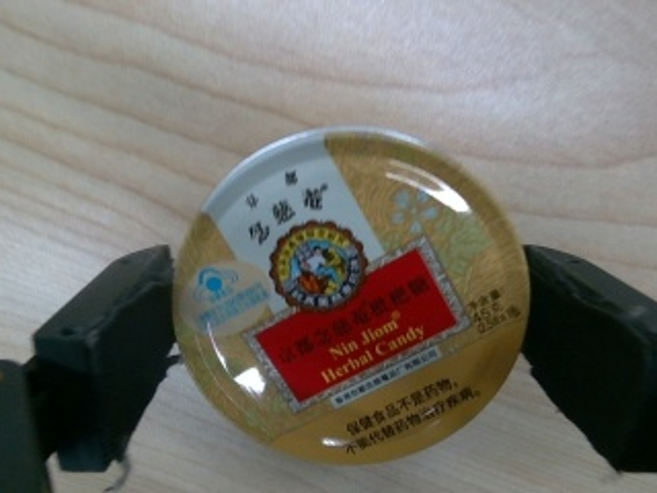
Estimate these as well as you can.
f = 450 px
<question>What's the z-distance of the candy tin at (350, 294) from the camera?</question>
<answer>7.6 cm</answer>
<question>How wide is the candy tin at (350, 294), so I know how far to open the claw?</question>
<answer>6.2 cm</answer>
